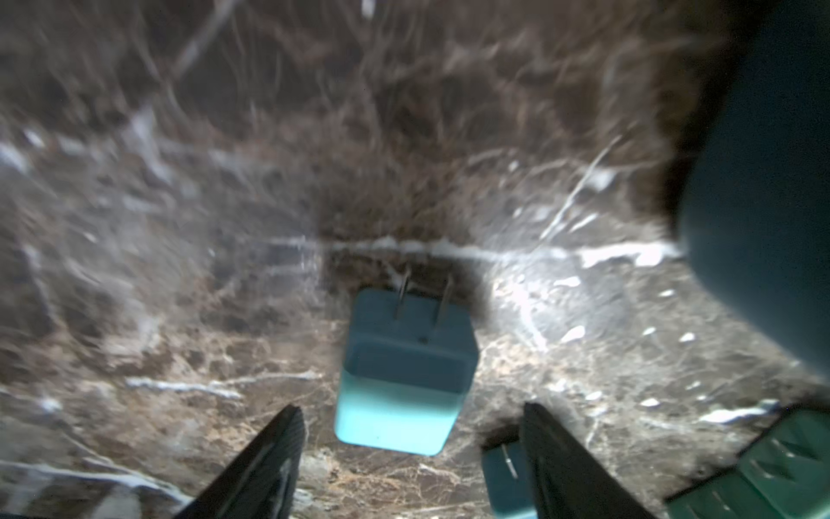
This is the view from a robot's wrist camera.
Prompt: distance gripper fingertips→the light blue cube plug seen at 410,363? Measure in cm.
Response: My estimate: 2.3 centimeters.

